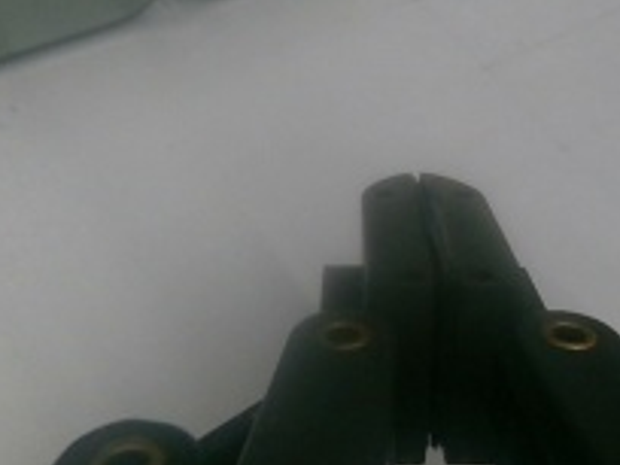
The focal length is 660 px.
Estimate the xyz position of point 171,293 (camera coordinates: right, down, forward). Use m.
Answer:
(-0.025, 0.011, 0.124)

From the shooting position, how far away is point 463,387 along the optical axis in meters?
0.077

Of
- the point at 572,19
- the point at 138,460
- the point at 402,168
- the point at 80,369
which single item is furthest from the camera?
the point at 572,19

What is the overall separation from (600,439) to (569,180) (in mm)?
110

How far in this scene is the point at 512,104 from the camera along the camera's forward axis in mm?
165

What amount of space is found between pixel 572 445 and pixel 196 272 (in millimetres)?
84

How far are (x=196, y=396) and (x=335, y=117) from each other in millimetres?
72

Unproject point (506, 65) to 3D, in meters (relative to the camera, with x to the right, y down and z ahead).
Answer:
(0.053, -0.045, 0.172)

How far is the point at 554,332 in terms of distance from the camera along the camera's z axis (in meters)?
0.070

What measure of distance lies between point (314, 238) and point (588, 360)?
0.076m

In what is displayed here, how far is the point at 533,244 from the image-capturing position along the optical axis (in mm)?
142

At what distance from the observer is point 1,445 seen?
0.107 meters

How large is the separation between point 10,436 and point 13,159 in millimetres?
55

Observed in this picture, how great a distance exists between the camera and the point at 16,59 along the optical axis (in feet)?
0.486

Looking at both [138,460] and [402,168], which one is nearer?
[138,460]

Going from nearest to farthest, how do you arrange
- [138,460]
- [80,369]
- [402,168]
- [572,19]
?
[138,460] < [80,369] < [402,168] < [572,19]

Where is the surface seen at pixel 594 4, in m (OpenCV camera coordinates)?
(0.087, -0.070, 0.194)

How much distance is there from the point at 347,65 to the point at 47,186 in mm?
75

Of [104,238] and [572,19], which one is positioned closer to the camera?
[104,238]

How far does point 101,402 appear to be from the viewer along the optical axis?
112 mm

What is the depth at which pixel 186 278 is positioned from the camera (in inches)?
4.97

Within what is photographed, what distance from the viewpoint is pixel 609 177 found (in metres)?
0.156

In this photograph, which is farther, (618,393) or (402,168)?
(402,168)
